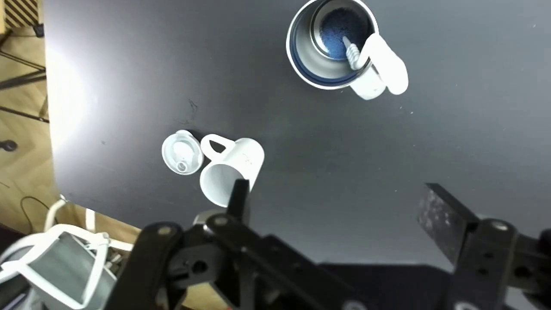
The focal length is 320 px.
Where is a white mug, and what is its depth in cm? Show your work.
Location: (236, 164)
Opposite edges: (203, 168), (257, 174)
Apparent span = √((257 - 203)² + (174 - 168)²) = 54 px
True span ≈ 9.1 cm
Distance from the camera = focal length · true span / apparent span = 320 · 9.1 / 54 = 53.9 cm
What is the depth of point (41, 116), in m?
1.717
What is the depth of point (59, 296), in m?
1.225
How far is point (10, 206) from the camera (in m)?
2.068
